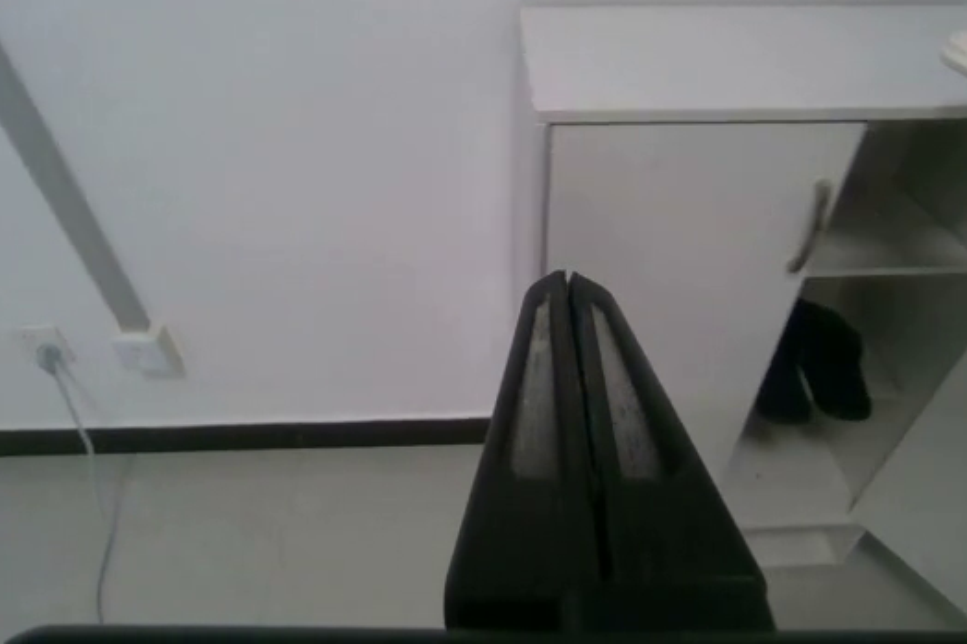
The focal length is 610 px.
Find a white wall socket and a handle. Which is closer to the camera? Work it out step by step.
White wall socket: pixel (144, 349), depth ≈ 82.8 cm
Handle: pixel (822, 203), depth ≈ 44.3 cm
Comparison: 44.3 < 82.8
Closer to the camera: handle
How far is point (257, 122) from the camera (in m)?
0.64
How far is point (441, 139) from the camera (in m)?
0.67
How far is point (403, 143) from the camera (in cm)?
66.8
